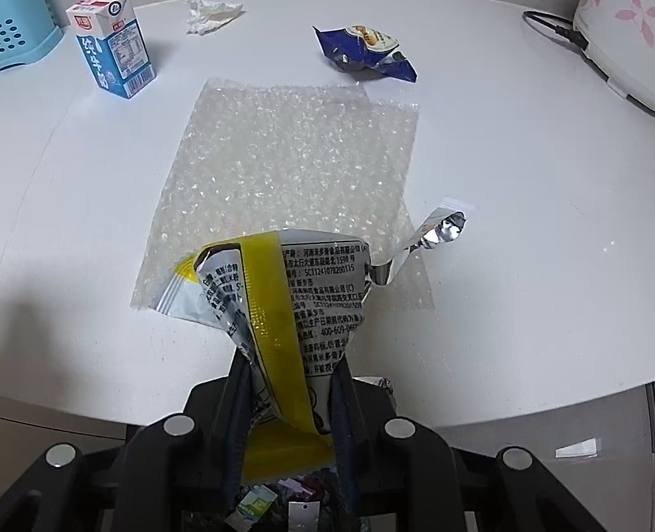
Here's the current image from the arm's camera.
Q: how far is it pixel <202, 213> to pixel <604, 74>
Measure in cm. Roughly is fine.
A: Around 54cm, point to point.
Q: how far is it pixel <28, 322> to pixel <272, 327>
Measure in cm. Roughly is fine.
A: Around 24cm, point to point.
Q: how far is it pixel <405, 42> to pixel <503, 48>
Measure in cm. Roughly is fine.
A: Around 13cm, point to point.
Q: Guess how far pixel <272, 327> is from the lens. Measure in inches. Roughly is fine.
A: About 4in from the camera.
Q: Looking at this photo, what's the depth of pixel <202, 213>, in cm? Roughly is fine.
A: I'd estimate 27cm.
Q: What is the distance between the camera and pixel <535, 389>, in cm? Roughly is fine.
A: The camera is 22cm from pixel <535, 389>.
